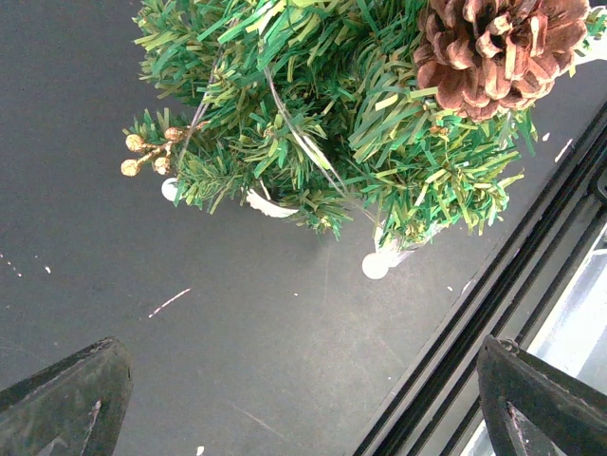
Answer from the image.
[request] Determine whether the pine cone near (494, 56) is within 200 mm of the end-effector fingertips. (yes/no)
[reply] yes
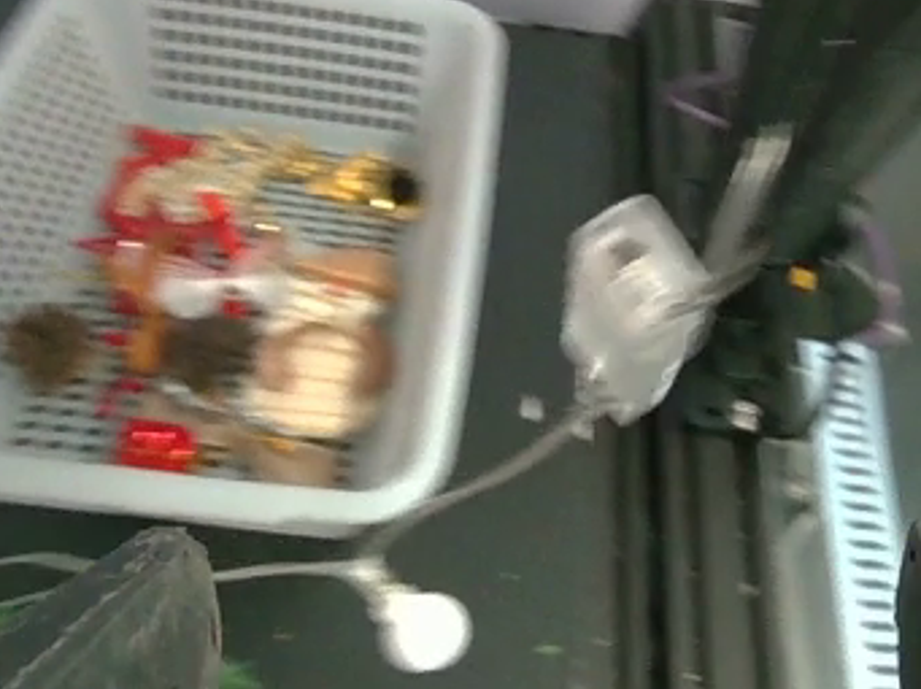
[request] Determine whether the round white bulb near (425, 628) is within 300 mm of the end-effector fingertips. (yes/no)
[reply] no
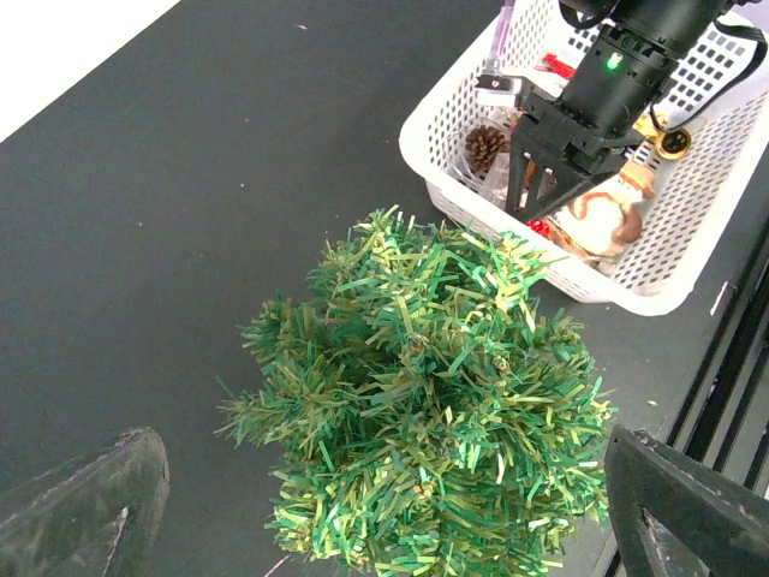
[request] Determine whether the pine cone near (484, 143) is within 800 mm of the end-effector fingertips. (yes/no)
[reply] yes
